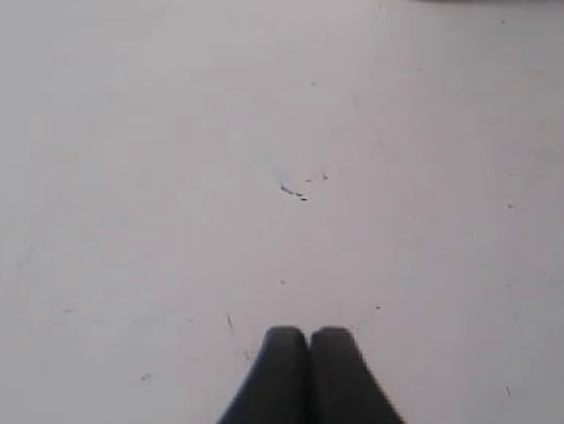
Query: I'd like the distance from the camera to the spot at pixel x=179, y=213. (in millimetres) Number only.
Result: 317
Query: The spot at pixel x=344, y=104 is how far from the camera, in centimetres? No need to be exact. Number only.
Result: 36
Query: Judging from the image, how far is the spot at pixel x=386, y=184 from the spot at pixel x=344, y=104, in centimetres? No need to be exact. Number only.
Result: 6
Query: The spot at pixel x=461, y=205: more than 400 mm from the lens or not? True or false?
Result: False.
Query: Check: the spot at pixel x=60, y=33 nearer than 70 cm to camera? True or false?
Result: True.
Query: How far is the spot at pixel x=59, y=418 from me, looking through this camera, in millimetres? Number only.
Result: 252
